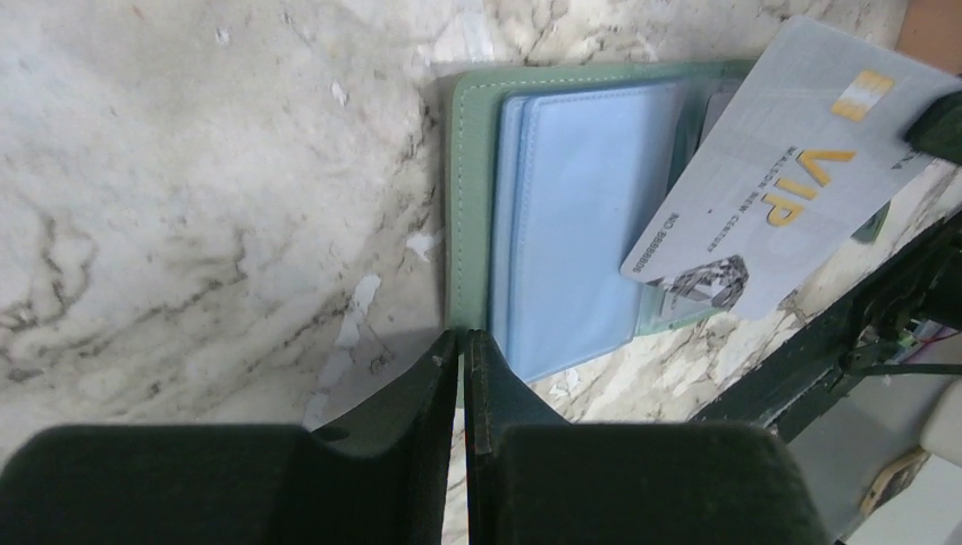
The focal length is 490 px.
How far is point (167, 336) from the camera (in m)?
0.109
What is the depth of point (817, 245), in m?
0.151
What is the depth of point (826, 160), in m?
0.133
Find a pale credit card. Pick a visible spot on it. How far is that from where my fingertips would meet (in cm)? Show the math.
Where the fingertips would meet: pixel (461, 340), depth ≈ 14.9 cm
Pale credit card: pixel (803, 161), depth ≈ 13.4 cm
Forward = object depth − fingertip depth = 13.4 − 14.9 = -1.5 cm
Right of the fingertips ≈ 9.5 cm
Down from the fingertips ≈ -5.1 cm
Distance = √(forward² + right² + down²) = √((-1.5)² + 9.5² + (-5.1)²) = 10.9 cm
